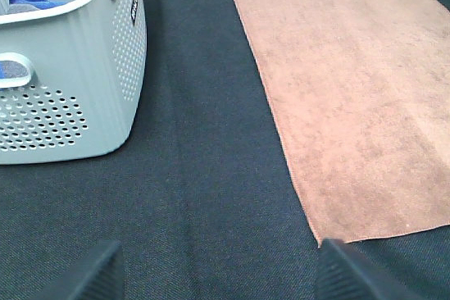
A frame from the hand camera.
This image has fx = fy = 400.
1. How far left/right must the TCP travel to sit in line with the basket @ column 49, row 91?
15.4 cm to the left
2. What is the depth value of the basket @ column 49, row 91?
About 37.9 cm
